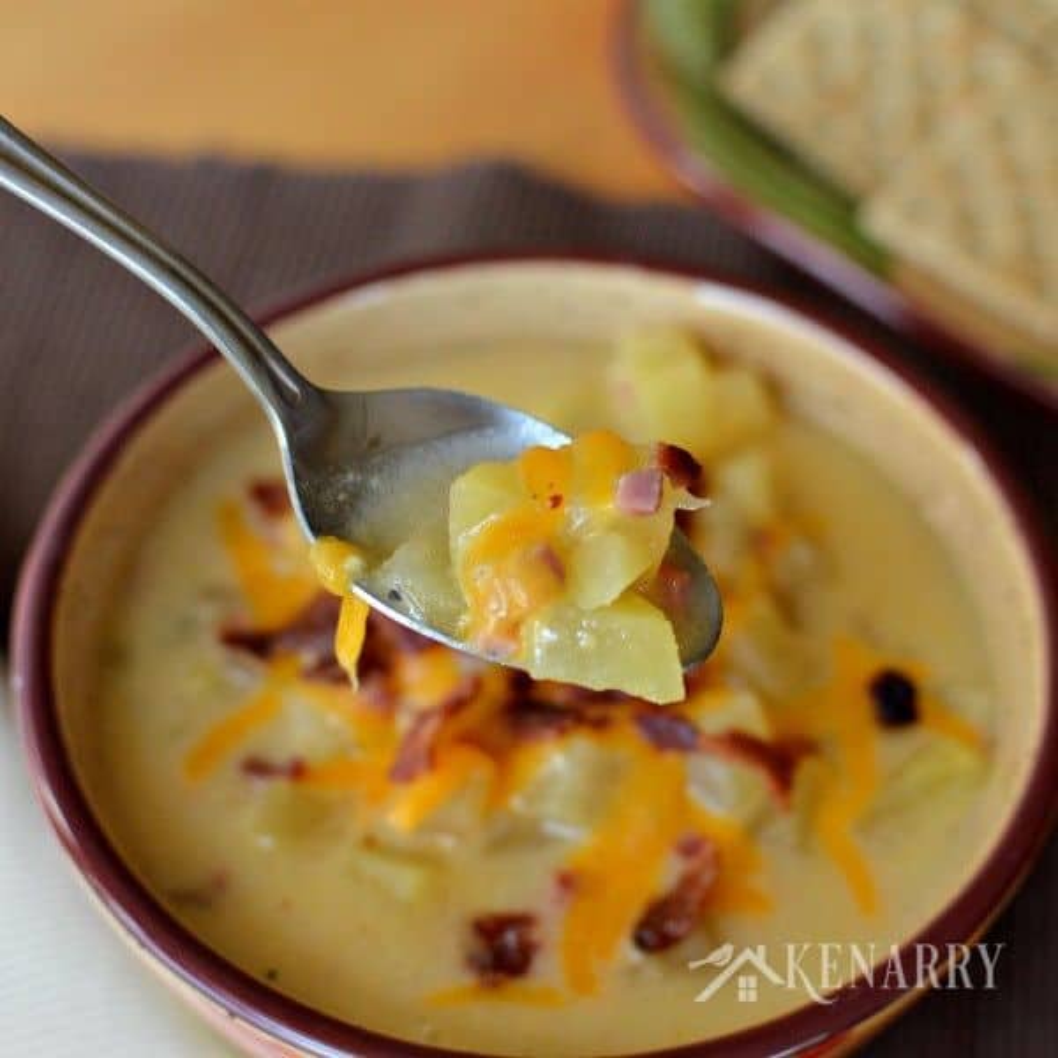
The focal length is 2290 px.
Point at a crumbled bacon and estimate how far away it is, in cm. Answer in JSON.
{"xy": [764, 757], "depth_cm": 30.7}
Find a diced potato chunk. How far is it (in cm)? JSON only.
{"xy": [607, 648], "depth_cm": 27.3}
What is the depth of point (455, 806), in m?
0.31
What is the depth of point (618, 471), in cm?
27.6
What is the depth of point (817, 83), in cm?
39.6
